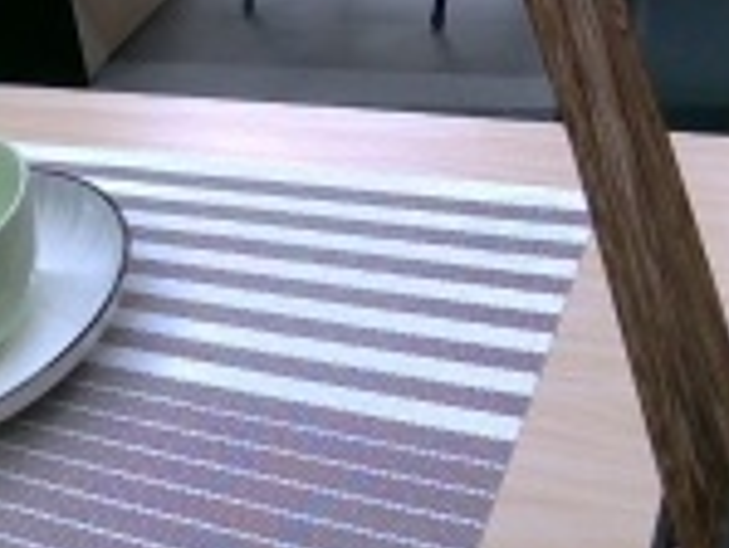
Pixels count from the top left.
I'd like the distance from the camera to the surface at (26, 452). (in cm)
39.3
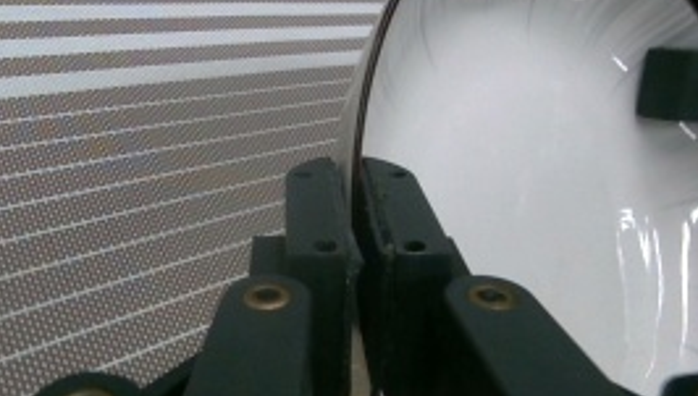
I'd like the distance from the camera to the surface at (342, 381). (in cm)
8.0
